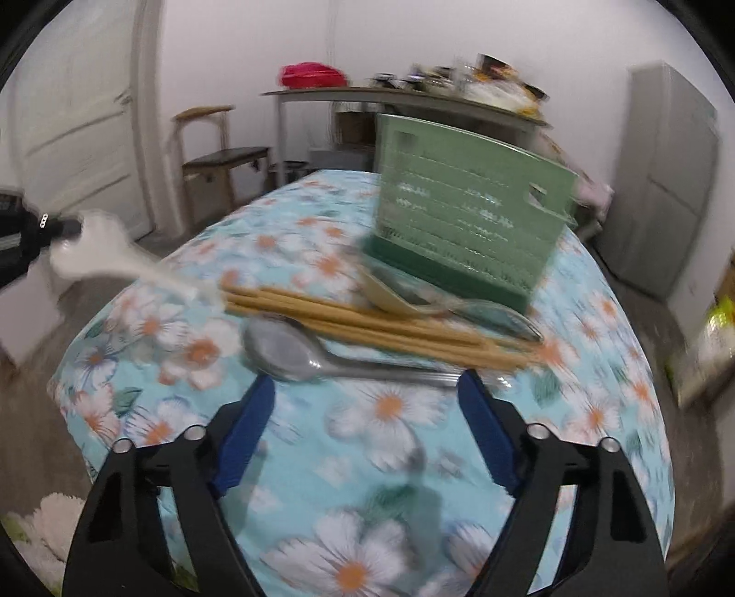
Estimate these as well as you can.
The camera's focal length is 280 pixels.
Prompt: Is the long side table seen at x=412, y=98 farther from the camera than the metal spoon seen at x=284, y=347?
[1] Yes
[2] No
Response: [1] Yes

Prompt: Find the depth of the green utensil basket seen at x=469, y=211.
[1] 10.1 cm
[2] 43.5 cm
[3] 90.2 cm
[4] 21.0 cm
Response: [4] 21.0 cm

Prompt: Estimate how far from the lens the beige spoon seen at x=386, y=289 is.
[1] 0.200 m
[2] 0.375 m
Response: [1] 0.200 m

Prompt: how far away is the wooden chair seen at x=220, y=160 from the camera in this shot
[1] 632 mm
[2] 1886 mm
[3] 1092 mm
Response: [3] 1092 mm

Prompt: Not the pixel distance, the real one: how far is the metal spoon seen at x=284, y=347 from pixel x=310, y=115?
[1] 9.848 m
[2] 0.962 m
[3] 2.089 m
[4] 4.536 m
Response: [3] 2.089 m

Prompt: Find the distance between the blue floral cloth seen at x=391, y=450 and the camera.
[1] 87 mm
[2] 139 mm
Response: [2] 139 mm

